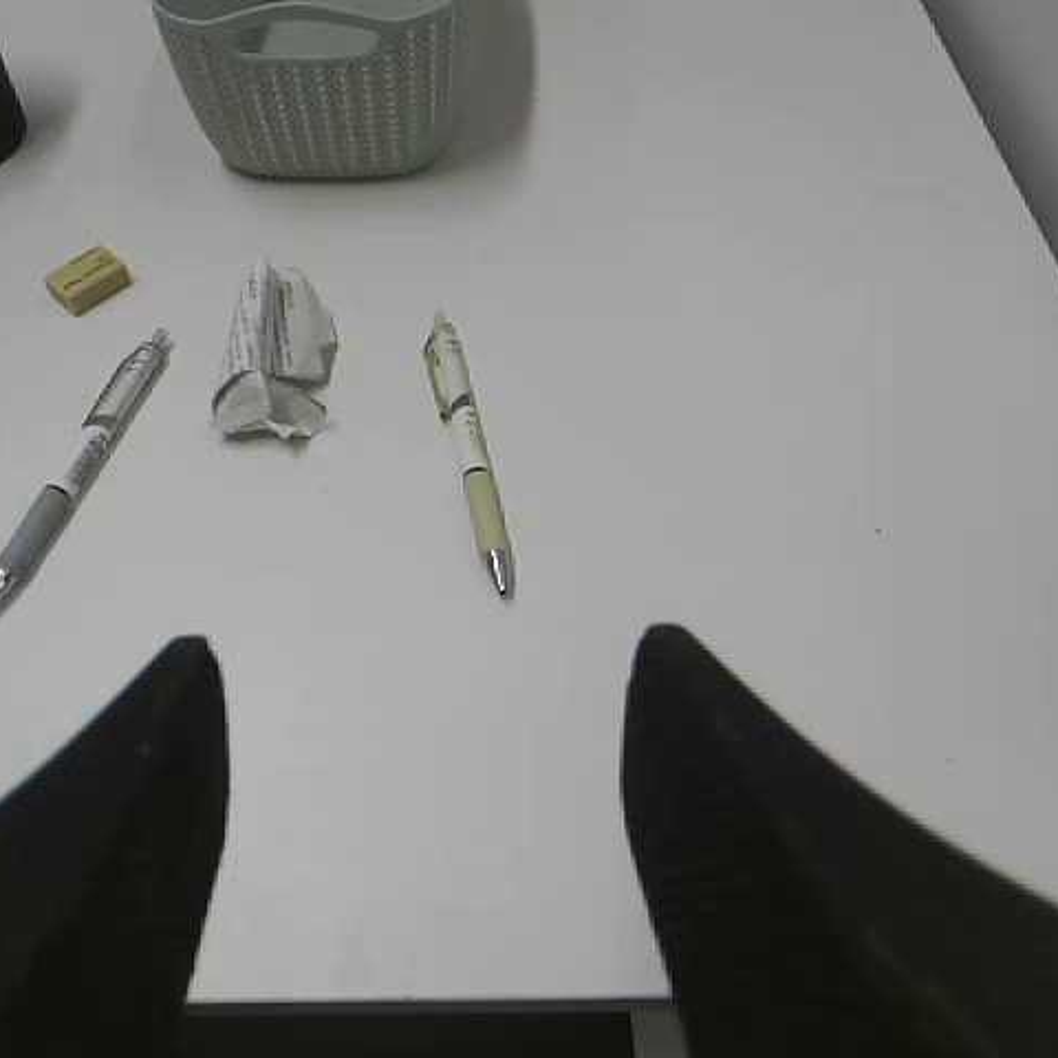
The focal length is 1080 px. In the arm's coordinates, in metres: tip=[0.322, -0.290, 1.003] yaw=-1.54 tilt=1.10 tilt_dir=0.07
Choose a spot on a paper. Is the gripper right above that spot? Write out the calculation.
Paper: at (272, 353)
Spot straight below the gripper: below the image
Offset right in the image ≈ -0.073 m
Offset up in the image ≈ 0.258 m
Image right, in the arm's axes = (cos(yaw), sin(yaw)) = (cos(-1.54), sin(-1.54)) = (0.031, -1.000)
Image up, in the arm's axes = (-sin(yaw), cos(yaw)) = (1.000, 0.031)
Move = offset right × image right + offset up × image up = -0.073 × (0.031, -1.000) + 0.258 × (1.000, 0.031) = (0.256, 0.081) m
Target = tip + move = (0.322, -0.290) + (0.256, 0.081) = (0.578, -0.209) m
Length of the move = √(0.256² + 0.081²) = 0.269 m
Lined up (within 0.02 m)? 0.269 ≥ 0.02, so no
